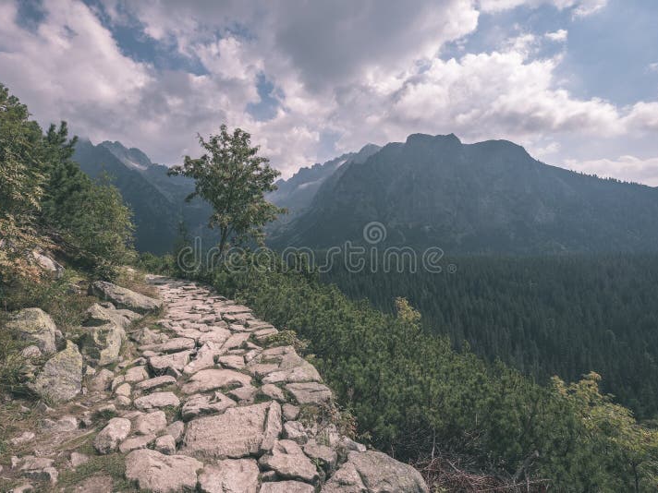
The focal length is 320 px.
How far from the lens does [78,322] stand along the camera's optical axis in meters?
6.51

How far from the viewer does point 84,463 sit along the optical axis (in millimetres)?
3589

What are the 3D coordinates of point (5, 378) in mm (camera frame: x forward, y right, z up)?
(4516, -4750, -1947)

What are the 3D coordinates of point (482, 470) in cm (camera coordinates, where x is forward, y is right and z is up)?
(527, 247, -362)

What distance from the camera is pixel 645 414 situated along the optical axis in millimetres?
71450

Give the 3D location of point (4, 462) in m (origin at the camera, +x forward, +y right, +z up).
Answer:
(3.47, -3.66, -2.44)

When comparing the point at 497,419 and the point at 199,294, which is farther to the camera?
the point at 199,294

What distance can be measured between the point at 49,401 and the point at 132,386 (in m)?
1.15

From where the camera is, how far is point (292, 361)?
21.7 feet

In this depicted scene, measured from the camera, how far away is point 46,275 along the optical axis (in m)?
7.31

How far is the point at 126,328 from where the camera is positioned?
24.8 feet

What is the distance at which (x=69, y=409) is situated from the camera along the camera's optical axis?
4.63 metres

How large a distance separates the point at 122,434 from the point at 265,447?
1895mm

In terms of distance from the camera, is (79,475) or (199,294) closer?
(79,475)

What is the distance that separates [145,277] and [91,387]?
9.42 meters

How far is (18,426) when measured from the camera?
405cm

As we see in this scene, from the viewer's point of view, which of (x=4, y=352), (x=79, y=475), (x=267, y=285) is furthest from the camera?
(x=267, y=285)

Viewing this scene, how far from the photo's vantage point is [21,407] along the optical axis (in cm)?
432

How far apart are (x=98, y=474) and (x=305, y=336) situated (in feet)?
17.2

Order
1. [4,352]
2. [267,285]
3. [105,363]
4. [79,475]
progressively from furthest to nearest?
[267,285], [105,363], [4,352], [79,475]

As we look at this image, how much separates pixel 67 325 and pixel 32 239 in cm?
187

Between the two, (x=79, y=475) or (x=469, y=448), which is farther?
(x=469, y=448)

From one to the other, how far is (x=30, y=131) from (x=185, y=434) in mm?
11374
